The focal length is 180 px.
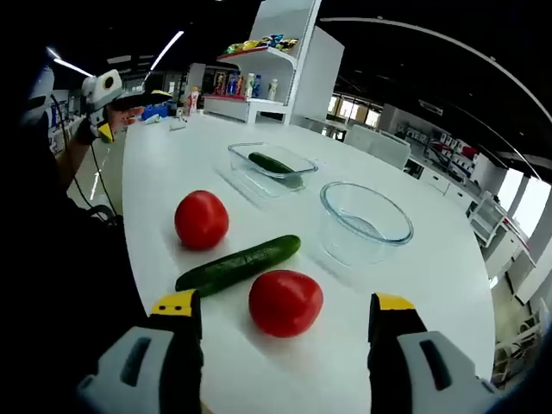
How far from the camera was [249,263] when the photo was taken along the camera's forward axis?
0.18m

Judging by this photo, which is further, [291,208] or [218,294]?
[291,208]

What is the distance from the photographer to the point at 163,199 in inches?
10.94

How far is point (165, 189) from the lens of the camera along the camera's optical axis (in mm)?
304

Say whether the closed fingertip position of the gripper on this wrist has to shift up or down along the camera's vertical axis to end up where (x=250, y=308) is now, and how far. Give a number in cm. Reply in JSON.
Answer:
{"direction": "down", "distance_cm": 3.5}

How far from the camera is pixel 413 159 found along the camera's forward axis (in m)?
1.81

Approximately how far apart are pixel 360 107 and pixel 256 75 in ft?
19.41

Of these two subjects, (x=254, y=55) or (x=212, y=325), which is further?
(x=254, y=55)

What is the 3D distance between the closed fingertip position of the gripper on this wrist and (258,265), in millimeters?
76

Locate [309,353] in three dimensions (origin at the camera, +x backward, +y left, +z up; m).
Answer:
(-0.134, -0.020, -0.141)

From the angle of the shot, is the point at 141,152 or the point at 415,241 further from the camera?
the point at 141,152

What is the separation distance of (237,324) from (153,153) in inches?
22.18

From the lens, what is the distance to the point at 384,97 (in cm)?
475.1

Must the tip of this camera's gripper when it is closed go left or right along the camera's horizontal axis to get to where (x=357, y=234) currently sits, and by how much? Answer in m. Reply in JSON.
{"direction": "right", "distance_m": 0.075}

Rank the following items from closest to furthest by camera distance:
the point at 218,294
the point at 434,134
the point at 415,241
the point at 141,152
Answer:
1. the point at 218,294
2. the point at 415,241
3. the point at 141,152
4. the point at 434,134

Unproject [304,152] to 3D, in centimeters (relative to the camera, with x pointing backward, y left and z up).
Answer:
(-69.2, -6.3, 21.8)

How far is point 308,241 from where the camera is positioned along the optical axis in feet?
0.90

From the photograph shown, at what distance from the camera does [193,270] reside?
159mm

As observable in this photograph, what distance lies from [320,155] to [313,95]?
8.909 feet

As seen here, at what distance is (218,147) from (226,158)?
0.10 m

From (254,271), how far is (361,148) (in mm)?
1191

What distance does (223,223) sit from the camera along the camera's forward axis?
0.21 metres

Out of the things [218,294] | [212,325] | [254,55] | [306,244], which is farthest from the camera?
[254,55]

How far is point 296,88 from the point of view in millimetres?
1133

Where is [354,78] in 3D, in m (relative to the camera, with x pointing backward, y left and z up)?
(-4.630, -2.215, 4.278)

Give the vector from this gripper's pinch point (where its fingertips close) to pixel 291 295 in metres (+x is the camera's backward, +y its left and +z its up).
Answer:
(-0.004, 0.008, -0.014)

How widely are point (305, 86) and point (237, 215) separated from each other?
9.883ft
